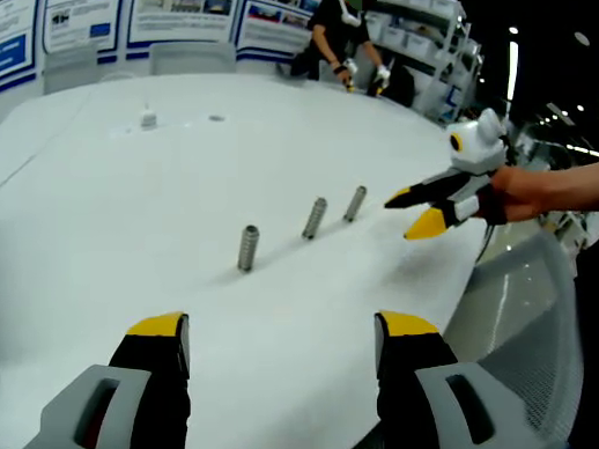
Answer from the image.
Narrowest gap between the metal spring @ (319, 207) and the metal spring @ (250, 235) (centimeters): 8 centimetres
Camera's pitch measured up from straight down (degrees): 49 degrees
